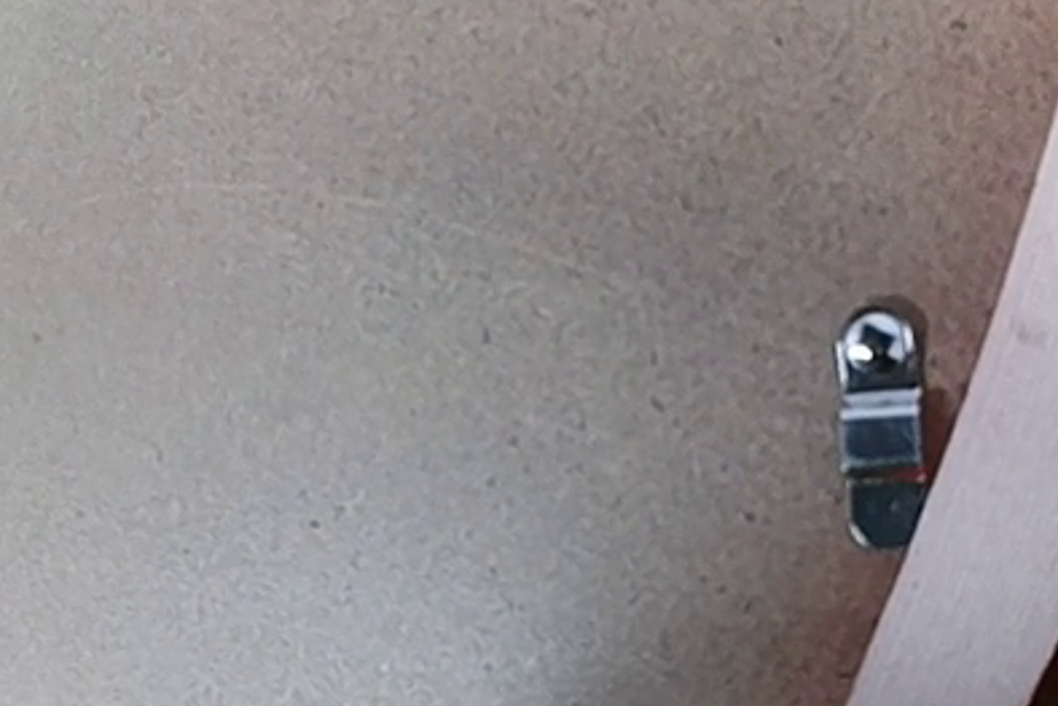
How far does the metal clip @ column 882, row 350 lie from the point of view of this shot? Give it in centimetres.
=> 8.9 centimetres
